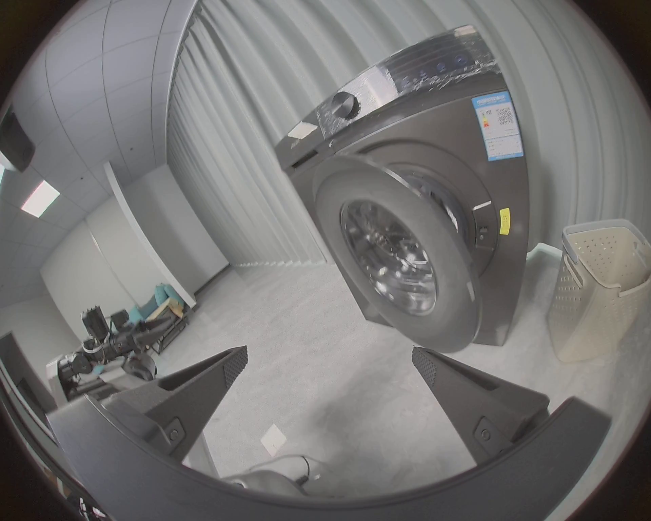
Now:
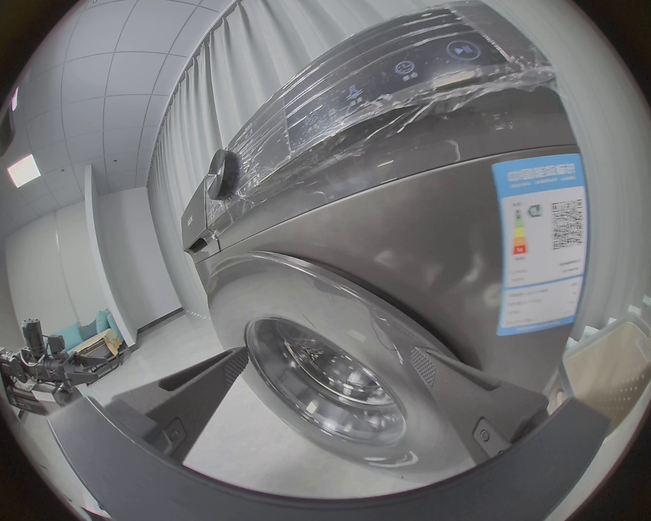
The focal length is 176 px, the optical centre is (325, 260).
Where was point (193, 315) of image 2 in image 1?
[241, 267]
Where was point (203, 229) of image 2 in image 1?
[320, 142]
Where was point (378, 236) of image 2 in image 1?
[439, 125]
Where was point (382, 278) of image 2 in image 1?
[442, 143]
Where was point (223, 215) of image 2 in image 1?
[345, 128]
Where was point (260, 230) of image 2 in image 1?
[376, 131]
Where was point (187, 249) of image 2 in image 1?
[287, 168]
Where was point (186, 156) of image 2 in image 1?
[213, 117]
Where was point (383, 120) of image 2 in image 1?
[438, 84]
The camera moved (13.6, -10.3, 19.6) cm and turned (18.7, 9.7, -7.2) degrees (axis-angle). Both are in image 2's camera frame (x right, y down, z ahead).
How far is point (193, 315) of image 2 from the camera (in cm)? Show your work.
Match in image 1: (241, 267)
Lens distortion: too large to triangulate
Estimated depth ~ 252.9 cm
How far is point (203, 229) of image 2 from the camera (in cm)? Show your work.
Match in image 1: (320, 142)
Lens distortion: too large to triangulate
Estimated depth ~ 24.4 cm
